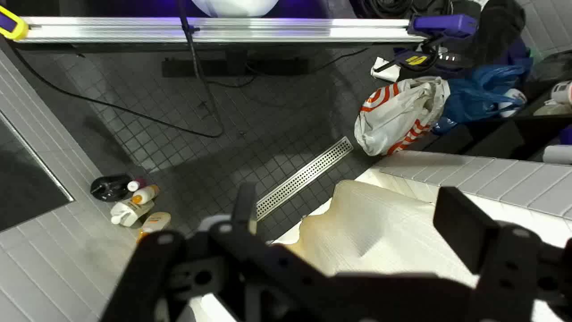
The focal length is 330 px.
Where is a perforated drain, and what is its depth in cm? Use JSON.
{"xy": [342, 148], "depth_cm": 150.0}
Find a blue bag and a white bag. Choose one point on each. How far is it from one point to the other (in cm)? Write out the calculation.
Blue bag: pixel (477, 92), depth ≈ 122.9 cm
White bag: pixel (402, 108), depth ≈ 130.2 cm
Difference across the image ≈ 26.0 cm
Depth difference = 130.2 - 122.9 = 7.3 cm
Distance = sqrt(difference across the image^2 + depth difference^2) = sqrt(26.0^2 + 7.3^2) = 27.0 cm
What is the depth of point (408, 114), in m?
1.31
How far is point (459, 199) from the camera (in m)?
0.14
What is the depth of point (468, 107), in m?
1.31
